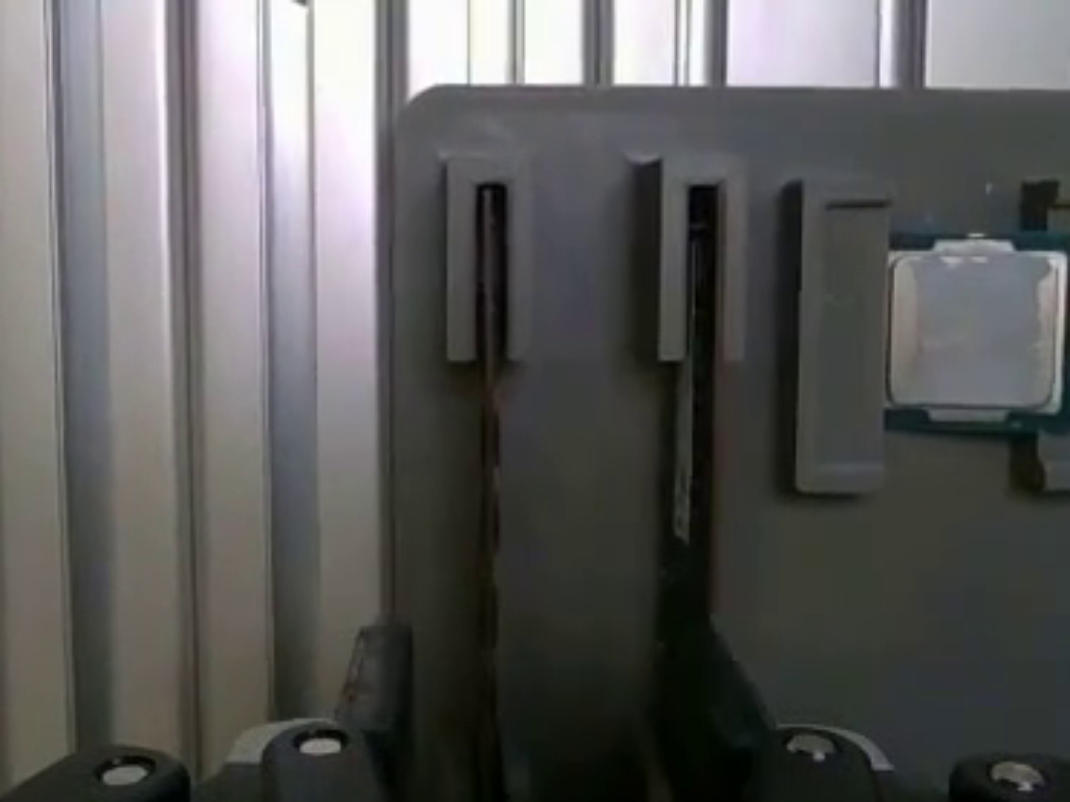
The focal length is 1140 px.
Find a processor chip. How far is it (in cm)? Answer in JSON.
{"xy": [979, 307], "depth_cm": 20.8}
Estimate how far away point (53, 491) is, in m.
0.221
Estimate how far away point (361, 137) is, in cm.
21.8
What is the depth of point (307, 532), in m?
0.224
